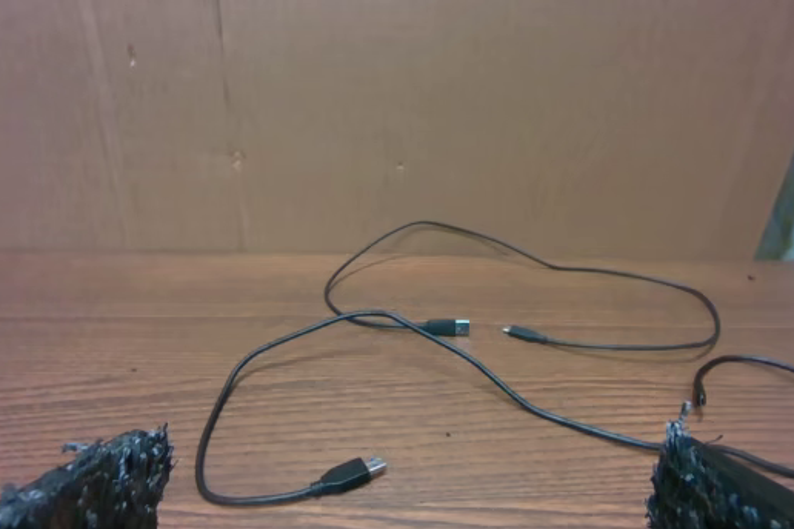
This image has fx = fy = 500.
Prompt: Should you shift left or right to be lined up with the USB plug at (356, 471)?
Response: left

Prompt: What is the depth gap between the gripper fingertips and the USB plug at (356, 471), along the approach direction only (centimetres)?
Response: 15.9 centimetres

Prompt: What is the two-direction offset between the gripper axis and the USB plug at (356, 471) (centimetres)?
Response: left by 3.8 centimetres, down by 16.9 centimetres

